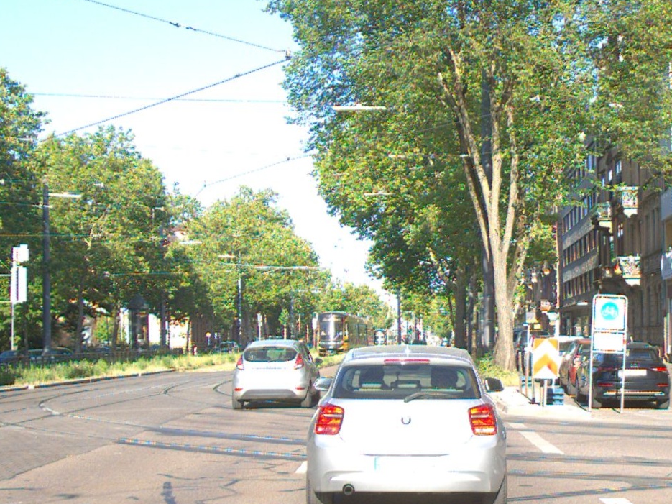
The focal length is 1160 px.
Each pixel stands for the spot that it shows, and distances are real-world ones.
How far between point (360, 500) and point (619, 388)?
1613 cm

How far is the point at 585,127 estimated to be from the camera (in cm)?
3779

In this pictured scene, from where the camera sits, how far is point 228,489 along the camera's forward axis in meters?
11.7

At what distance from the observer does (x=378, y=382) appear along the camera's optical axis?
969cm

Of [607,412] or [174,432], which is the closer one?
[174,432]

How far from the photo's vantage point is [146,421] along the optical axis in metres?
21.3

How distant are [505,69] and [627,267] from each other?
98.5 ft

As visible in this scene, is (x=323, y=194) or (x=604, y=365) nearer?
(x=604, y=365)

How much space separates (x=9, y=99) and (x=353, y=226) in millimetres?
20740

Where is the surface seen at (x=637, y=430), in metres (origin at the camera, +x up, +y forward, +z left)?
(-2.72, 18.13, -4.82)

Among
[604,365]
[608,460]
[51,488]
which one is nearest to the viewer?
[51,488]

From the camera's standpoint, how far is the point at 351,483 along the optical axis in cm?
918

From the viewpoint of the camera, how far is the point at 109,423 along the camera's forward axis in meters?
21.2

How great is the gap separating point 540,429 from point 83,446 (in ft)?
23.2

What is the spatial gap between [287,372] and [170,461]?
1030 centimetres

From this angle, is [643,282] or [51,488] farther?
[643,282]

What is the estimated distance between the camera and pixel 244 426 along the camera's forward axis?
1996 centimetres

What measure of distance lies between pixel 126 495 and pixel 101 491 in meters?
0.44

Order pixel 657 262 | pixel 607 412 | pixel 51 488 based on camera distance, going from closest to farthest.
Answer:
pixel 51 488 → pixel 607 412 → pixel 657 262

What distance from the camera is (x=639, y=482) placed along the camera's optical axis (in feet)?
38.8

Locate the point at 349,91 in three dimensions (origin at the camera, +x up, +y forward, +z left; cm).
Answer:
(482, 3710, -46)

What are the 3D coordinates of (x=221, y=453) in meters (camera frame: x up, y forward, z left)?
(-2.55, 15.51, 1.51)

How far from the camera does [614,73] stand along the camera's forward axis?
3938 centimetres
